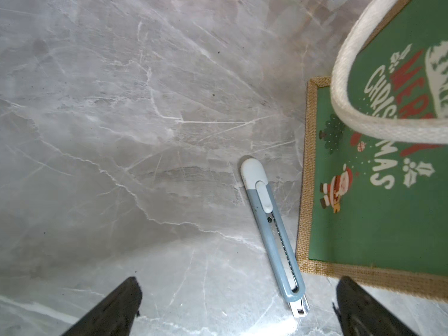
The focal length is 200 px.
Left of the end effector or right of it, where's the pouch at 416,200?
Right, no doubt.
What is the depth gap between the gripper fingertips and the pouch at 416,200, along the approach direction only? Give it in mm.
That'd be 51 mm.
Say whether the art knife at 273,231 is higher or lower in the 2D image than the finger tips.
In the 2D image, the art knife at 273,231 appears higher than the finger tips.
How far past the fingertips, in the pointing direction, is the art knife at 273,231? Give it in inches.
4.2 in more.
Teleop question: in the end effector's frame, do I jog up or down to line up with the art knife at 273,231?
You'd move down.
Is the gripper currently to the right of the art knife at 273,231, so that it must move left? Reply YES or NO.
NO.
